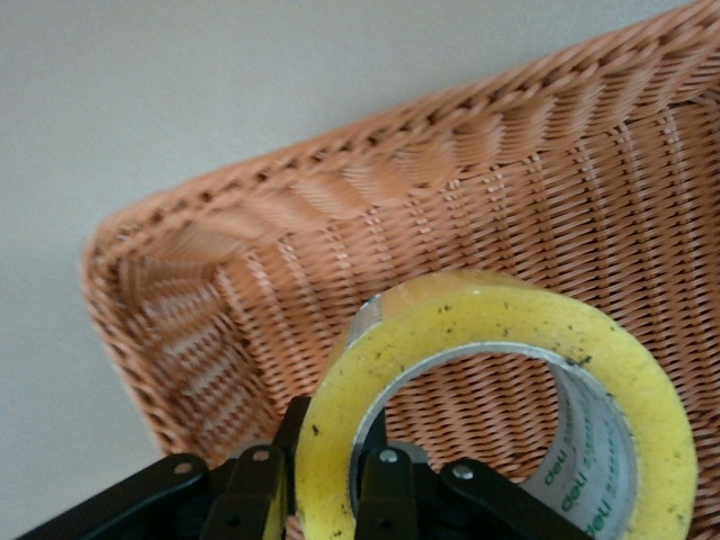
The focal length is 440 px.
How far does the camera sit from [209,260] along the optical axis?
23.0 centimetres

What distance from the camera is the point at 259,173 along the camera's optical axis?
17.7 cm

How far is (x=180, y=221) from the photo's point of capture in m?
0.18

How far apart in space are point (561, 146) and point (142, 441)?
0.30 meters

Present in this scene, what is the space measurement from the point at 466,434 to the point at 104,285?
0.21 meters

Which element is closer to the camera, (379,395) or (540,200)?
(379,395)

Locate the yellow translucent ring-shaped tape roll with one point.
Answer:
[495, 395]

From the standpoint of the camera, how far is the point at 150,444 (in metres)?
0.28

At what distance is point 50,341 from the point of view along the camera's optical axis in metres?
0.26

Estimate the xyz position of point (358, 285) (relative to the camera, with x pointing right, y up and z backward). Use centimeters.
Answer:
(-0.3, -0.6, -24.2)

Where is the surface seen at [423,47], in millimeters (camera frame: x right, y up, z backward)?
(30, 113, -216)

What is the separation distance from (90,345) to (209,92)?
0.17m

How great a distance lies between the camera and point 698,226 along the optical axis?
22.8 cm

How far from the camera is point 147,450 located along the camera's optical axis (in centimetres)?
28.1

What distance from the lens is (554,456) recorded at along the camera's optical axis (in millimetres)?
163

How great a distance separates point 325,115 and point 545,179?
0.388 feet

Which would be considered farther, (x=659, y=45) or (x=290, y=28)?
(x=290, y=28)

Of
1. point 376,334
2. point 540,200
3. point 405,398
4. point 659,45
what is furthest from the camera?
point 405,398
